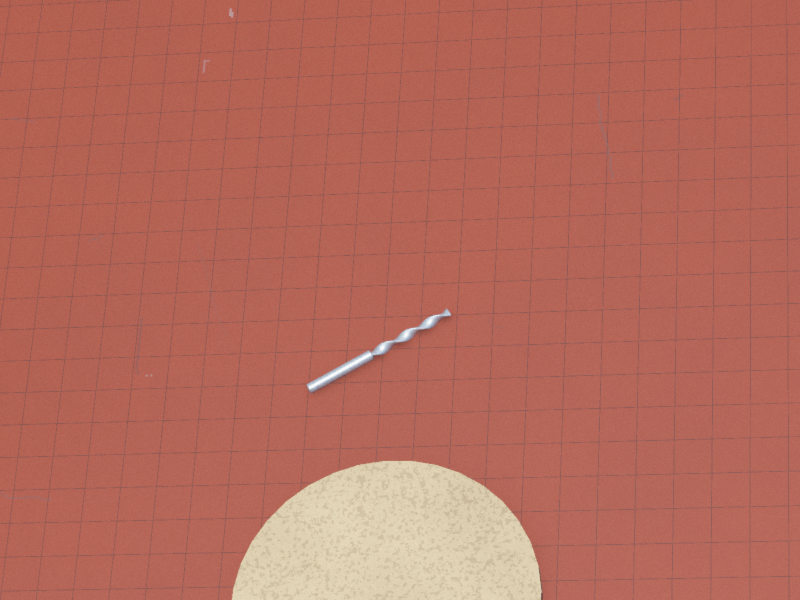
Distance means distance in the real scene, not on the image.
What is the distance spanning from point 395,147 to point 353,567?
0.157 meters

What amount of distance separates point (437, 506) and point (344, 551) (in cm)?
3.2

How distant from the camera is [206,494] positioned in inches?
40.66

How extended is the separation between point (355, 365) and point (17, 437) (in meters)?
0.114

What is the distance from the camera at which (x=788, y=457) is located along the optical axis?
3.295ft

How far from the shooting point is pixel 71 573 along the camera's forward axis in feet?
3.370

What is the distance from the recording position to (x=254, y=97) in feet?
3.624

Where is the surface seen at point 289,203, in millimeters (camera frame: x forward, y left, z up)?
(1081, 37, 32)

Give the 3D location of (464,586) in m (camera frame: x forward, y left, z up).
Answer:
(0.997, -0.020, -0.089)

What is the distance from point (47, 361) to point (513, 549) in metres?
0.176

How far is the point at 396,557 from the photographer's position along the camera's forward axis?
3.300 feet

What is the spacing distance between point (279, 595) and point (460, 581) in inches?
2.25

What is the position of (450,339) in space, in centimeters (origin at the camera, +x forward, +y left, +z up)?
(104.5, -1.6, -1.3)

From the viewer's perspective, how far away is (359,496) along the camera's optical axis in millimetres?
1019

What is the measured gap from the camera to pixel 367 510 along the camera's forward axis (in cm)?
101.6

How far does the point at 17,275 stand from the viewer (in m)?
1.086

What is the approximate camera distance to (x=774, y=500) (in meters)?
0.998

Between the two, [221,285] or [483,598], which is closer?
[483,598]

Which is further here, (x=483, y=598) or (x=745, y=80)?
(x=745, y=80)

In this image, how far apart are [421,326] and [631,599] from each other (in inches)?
4.70
